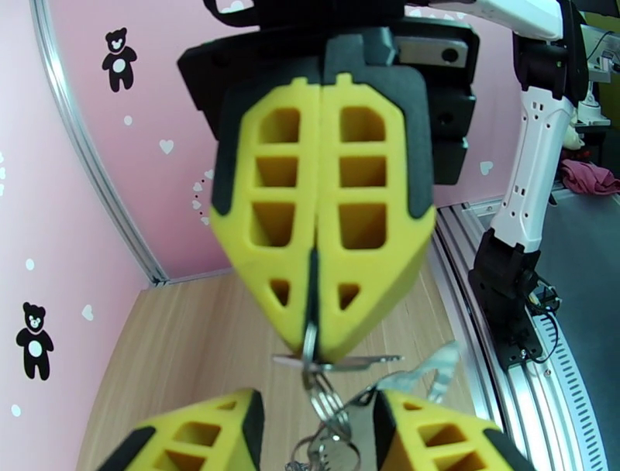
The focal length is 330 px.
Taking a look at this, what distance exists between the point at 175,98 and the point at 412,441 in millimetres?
685

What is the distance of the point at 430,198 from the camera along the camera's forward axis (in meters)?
0.07

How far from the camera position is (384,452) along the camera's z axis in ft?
0.23

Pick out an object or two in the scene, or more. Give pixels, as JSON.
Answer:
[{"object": "keyring", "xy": [311, 345]}, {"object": "flat silvery strip", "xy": [349, 359]}]

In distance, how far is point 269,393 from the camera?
1.471ft

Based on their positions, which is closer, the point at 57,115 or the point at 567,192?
the point at 57,115

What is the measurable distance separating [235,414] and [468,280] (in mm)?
518

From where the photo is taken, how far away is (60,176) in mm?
540

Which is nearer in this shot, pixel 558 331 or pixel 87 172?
pixel 558 331

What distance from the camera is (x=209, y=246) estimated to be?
78.6 centimetres

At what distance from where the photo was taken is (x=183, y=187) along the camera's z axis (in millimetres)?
691

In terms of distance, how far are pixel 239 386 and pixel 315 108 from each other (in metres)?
0.49

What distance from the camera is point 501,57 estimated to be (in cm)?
48.5

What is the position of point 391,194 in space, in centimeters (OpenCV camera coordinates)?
(1.6, -1.0, 6.9)

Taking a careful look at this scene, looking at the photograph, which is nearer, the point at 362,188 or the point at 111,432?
the point at 362,188

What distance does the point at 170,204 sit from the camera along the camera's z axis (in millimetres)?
717

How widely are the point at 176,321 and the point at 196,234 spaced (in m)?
0.23

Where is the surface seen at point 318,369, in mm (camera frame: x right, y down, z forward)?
(1, 28, 70)
